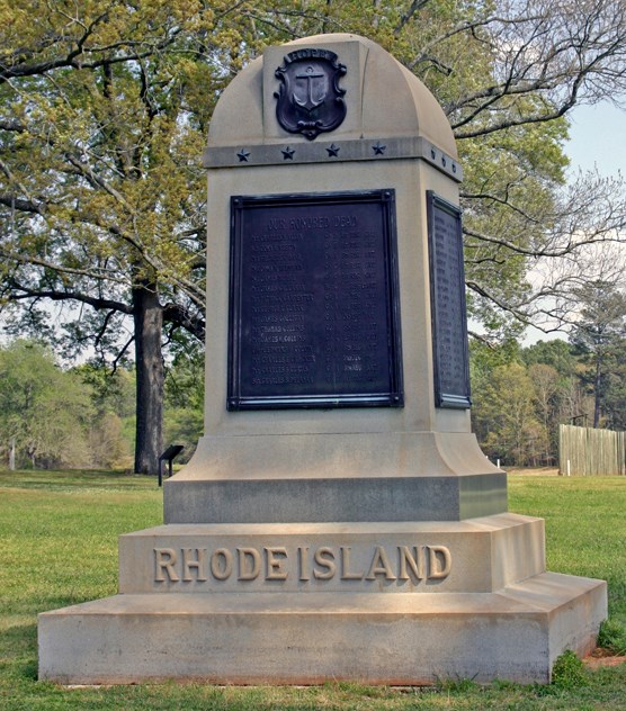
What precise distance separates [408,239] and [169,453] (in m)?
17.5

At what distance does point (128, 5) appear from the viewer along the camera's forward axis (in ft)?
86.6

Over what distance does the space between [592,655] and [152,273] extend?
1954 centimetres

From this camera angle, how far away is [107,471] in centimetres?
4062

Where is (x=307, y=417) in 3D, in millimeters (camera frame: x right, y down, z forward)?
(-32, 391, 7750)

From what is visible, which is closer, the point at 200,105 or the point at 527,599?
the point at 527,599

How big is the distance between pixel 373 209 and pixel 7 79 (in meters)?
19.4

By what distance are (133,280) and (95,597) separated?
1988 centimetres

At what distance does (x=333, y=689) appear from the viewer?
6.57 meters

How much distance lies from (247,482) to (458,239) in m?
2.37

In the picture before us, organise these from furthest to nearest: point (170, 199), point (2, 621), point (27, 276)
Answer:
point (27, 276) → point (170, 199) → point (2, 621)

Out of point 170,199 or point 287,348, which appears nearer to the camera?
point 287,348

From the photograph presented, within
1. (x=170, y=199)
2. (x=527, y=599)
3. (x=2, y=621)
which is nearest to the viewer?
(x=527, y=599)

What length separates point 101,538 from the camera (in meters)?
15.8

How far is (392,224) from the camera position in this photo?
7.84m

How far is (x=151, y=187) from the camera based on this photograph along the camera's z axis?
25797 millimetres

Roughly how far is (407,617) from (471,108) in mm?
25419

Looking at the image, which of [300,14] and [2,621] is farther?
[300,14]

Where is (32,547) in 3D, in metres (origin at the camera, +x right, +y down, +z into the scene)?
(-3.39, 2.31, 14.94)

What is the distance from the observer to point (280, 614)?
6816mm

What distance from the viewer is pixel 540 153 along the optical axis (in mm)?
34750

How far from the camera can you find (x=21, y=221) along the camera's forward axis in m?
28.7

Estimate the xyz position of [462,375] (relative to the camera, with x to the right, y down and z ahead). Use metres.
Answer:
(1.02, 0.13, 8.45)
